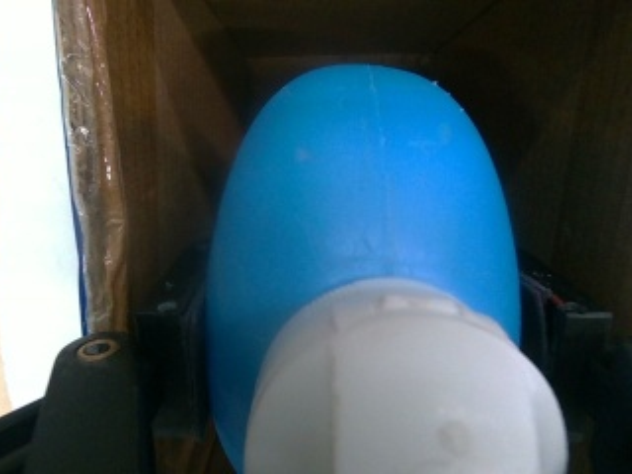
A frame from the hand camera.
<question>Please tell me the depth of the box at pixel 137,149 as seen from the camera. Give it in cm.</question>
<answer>6.7 centimetres.</answer>
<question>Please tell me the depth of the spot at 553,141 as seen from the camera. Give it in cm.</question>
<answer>10.1 centimetres.</answer>
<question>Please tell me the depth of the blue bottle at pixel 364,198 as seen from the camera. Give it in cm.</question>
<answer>7.1 centimetres.</answer>
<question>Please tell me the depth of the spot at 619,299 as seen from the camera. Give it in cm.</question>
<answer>6.9 centimetres.</answer>
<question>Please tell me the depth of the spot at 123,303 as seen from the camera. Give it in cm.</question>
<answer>6.7 centimetres.</answer>
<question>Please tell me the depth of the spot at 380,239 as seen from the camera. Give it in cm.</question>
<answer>6.9 centimetres.</answer>
